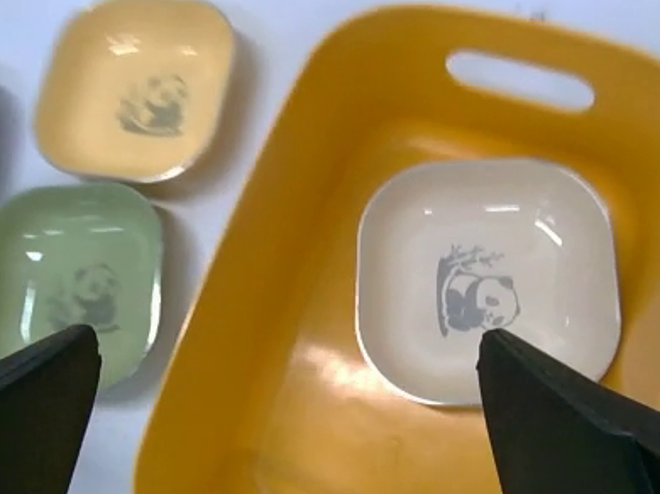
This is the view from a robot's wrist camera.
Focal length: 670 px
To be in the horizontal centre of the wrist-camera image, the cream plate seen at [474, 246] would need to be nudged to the left.
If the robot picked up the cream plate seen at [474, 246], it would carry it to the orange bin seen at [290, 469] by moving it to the left in the frame.
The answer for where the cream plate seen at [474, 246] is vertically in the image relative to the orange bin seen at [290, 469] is up.
